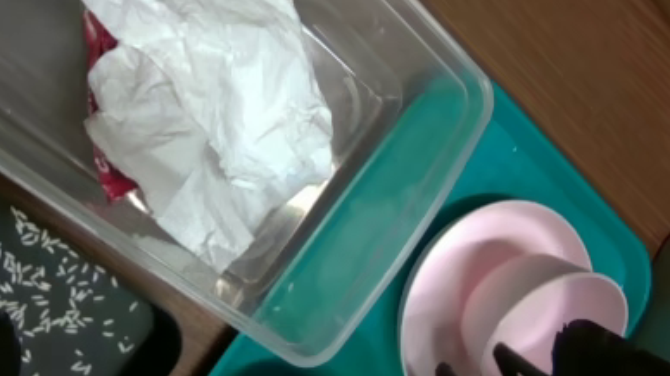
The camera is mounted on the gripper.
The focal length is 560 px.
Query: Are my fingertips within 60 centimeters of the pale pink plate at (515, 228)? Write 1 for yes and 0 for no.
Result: 1
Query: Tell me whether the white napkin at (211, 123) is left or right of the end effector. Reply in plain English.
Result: The white napkin at (211, 123) is positioned to the gripper's left.
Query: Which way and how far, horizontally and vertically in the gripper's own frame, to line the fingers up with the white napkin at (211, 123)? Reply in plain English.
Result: The alignment correction needed for the white napkin at (211, 123) in the tool frame is 0.04 meters left and 0.05 meters down.
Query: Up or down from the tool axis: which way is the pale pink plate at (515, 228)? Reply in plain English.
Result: In the end effector's frame, pointing straight at the pale pink plate at (515, 228) requires the gripper to move down.
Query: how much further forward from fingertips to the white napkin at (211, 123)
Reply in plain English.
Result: Along where the gripper points, the separation between its tips and the white napkin at (211, 123) is 0.21 meters.
